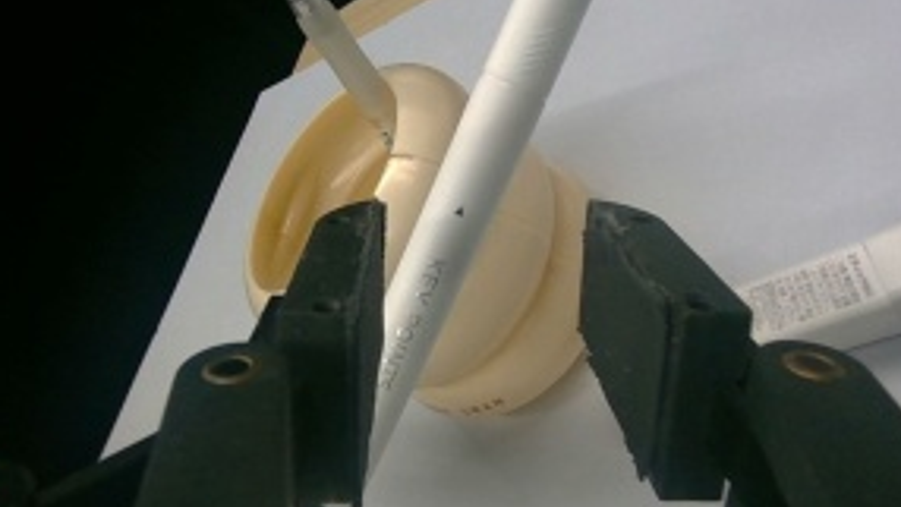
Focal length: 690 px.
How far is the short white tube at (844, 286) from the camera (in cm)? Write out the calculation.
Real span: about 2.2 cm
Endpoints: (832, 253), (866, 341)
Apparent span = sqrt((866 - 832)^2 + (341 - 253)^2) = 94 px
Distance from the camera = focal length * real span / apparent span = 690 * 2.2 / 94 = 16.1 cm
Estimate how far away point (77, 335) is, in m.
1.110
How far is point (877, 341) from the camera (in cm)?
17.1
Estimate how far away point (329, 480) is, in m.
0.066
